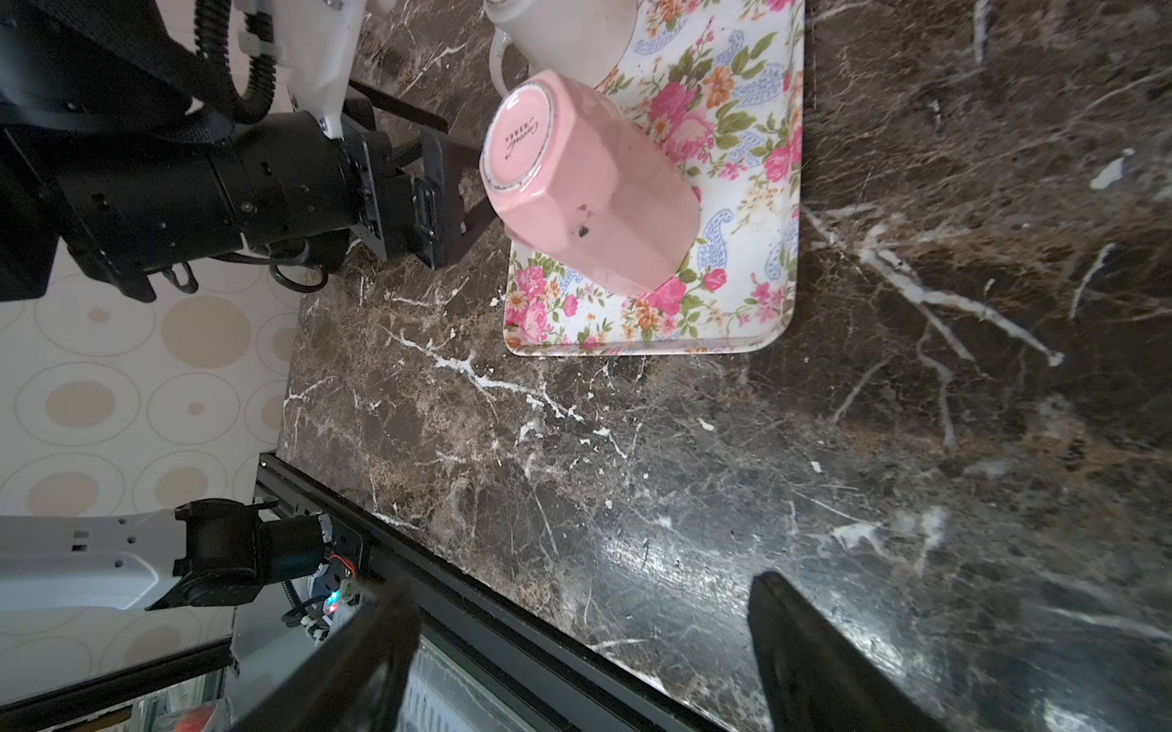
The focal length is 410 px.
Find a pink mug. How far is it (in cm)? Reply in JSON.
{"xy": [592, 196], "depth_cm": 18.6}
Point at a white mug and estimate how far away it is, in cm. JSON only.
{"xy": [571, 36], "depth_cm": 28.1}
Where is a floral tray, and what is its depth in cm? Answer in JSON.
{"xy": [705, 80], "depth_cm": 26.0}
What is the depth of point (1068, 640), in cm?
14.6
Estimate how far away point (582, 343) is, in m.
0.296
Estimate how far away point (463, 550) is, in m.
0.351
